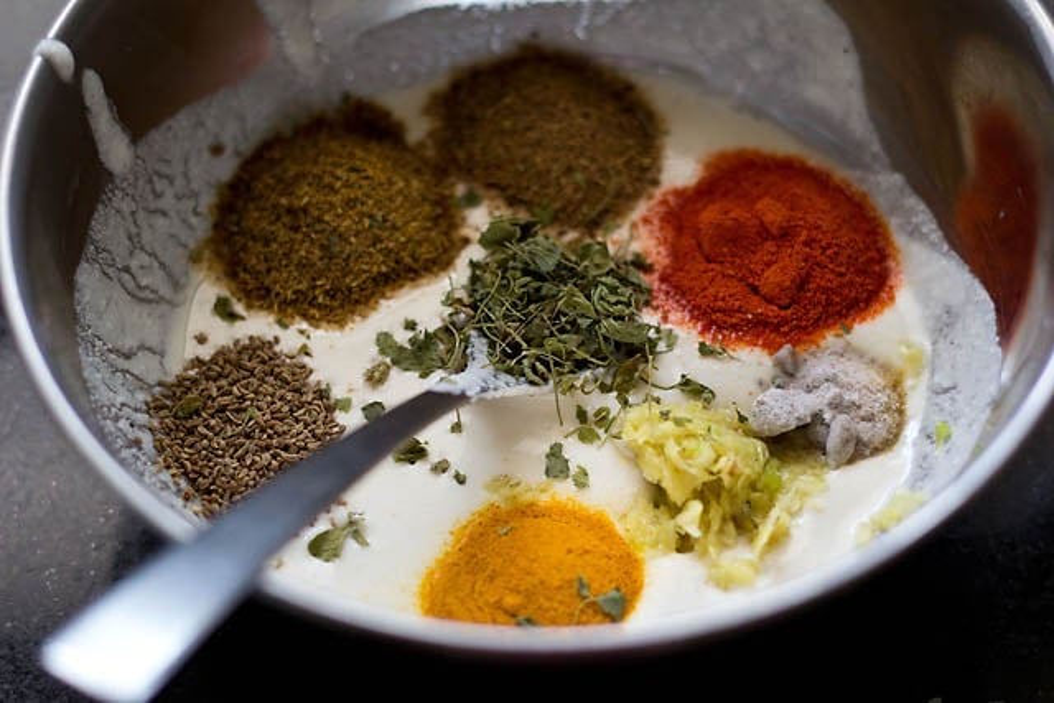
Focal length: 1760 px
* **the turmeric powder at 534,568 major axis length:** 3.6 cm
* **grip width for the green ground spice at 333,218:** 4.8 cm
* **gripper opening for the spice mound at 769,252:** 4.8 cm
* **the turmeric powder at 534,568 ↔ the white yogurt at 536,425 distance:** 3.4 cm
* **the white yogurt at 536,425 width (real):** 13.3 cm
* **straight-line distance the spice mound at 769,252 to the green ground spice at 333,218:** 8.3 cm
